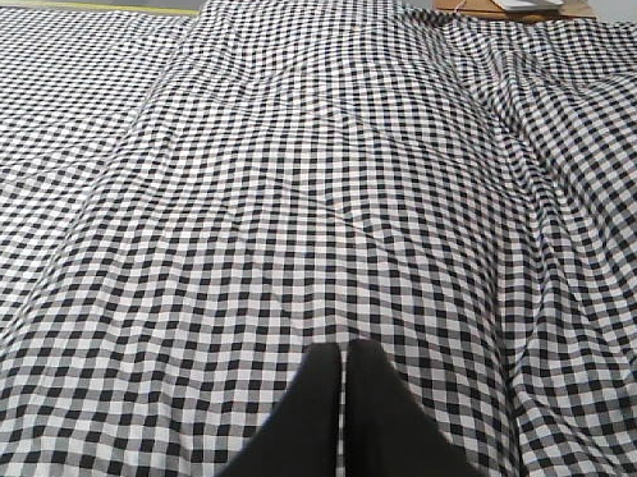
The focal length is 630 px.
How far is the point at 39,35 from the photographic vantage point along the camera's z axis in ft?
4.524

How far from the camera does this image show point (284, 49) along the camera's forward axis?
3.802 ft

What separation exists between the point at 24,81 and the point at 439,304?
0.953 m

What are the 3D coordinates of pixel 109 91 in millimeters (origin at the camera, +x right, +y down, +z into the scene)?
(-378, -267, 1164)

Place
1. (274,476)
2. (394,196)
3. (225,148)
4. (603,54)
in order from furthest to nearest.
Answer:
(603,54), (225,148), (394,196), (274,476)

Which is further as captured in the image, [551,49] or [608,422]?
[551,49]

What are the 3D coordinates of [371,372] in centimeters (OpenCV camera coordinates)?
(0.9, 2.2, 10.1)

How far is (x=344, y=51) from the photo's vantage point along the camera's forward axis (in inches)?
43.52

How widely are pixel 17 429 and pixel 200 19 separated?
1.002 metres

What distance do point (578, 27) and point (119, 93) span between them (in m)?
0.941

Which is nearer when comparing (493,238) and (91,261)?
(91,261)

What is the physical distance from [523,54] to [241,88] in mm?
562

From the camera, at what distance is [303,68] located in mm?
1080

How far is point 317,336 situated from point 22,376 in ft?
0.824

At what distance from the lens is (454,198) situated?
0.755m

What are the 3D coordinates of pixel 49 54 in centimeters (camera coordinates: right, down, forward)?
(-54.0, -37.2, 129.8)

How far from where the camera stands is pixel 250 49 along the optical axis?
3.881 ft

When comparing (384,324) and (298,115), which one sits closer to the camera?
(384,324)

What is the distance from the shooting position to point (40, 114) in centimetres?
108.9

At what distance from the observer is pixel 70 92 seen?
115.7 centimetres

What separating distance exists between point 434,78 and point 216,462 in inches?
29.04

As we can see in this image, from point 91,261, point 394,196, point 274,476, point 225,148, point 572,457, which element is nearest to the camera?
point 274,476

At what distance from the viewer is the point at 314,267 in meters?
0.633
